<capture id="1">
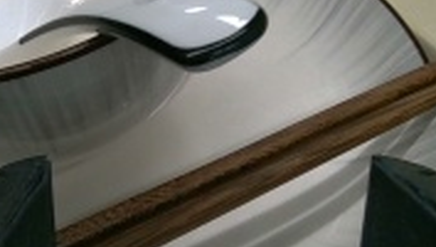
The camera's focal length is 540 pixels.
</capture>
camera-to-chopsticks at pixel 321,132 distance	13.4 cm.
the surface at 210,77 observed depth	18.4 cm.
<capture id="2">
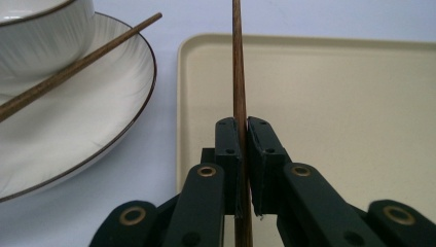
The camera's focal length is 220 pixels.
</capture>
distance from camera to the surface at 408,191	15.4 cm.
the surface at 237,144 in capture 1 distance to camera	16.9 cm.
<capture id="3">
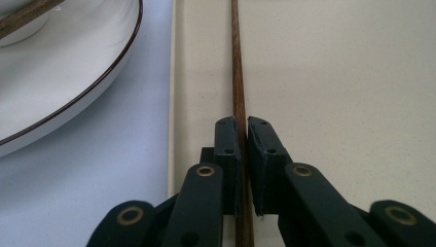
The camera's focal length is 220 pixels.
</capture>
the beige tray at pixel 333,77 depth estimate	14.3 cm.
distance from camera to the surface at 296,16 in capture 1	19.3 cm.
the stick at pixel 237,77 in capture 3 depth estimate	13.6 cm.
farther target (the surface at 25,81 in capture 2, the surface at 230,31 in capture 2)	The surface at 230,31 in capture 2.
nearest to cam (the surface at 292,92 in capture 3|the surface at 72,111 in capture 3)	The surface at 72,111 in capture 3.
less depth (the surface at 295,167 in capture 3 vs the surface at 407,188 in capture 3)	The surface at 295,167 in capture 3.
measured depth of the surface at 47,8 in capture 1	17.0 cm.
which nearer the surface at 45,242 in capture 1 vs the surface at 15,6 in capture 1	The surface at 45,242 in capture 1.
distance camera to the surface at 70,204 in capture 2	12.7 cm.
